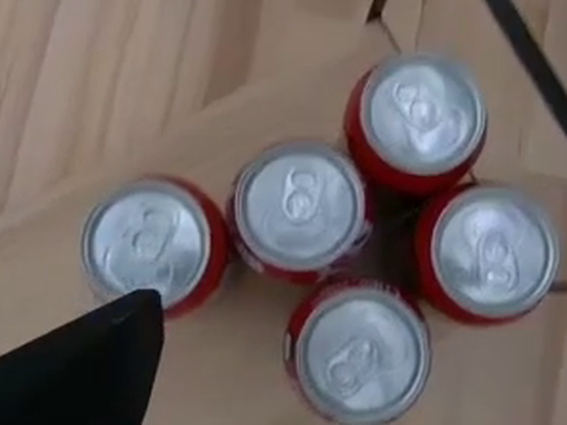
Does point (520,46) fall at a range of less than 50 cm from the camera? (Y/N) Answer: Y.
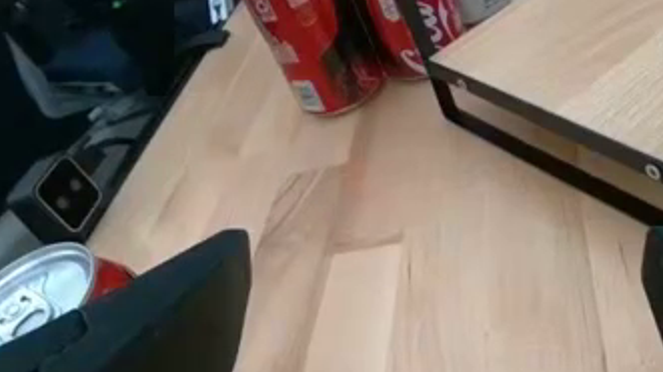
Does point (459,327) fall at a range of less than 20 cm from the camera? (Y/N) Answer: N.
